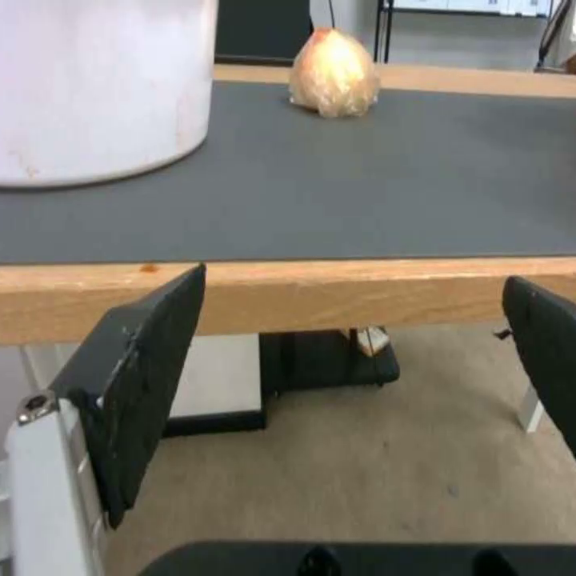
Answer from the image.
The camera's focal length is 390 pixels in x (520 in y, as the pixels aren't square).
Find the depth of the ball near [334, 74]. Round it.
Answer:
about 0.38m
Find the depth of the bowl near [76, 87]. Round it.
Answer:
about 0.22m
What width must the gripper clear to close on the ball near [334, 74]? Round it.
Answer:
about 0.09m
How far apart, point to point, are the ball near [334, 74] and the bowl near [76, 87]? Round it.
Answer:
about 0.24m
